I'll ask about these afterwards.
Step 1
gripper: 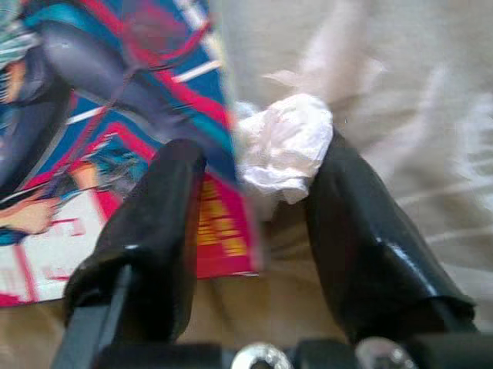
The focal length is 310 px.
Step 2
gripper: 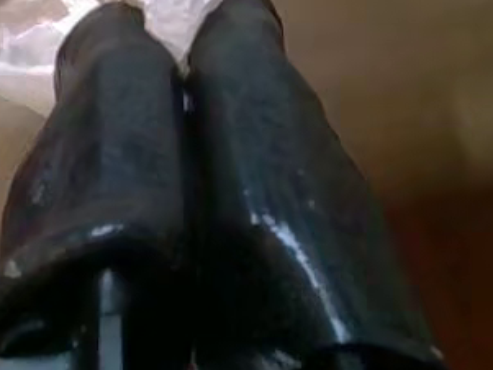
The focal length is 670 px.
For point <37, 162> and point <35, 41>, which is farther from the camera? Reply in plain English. Point <35, 41> is further away.
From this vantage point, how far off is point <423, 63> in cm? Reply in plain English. About 15.4 centimeters.
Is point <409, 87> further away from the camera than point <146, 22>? yes
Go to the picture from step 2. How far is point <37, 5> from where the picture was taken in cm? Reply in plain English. Its depth is about 13.4 centimeters.
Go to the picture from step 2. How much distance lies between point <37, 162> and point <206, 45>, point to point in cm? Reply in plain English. My estimate is 2.3 centimeters.
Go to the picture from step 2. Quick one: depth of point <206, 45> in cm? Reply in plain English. Around 7.4 centimeters.
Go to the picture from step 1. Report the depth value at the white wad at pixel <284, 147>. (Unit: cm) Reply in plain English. I'd say 7.9 centimeters.
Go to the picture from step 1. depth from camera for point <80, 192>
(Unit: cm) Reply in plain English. Estimated at 11.7 centimeters.
